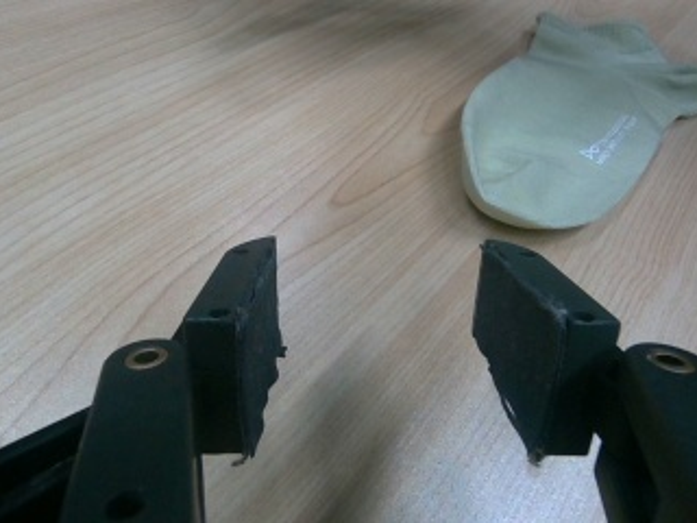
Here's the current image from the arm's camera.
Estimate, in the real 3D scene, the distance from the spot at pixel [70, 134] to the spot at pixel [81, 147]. About 0.9 centimeters
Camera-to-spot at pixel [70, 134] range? About 16.8 centimeters
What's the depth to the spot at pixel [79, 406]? About 11.4 centimeters
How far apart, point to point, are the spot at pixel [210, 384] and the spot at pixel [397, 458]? About 6.5 centimeters
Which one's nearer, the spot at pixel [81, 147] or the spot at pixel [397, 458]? The spot at pixel [397, 458]
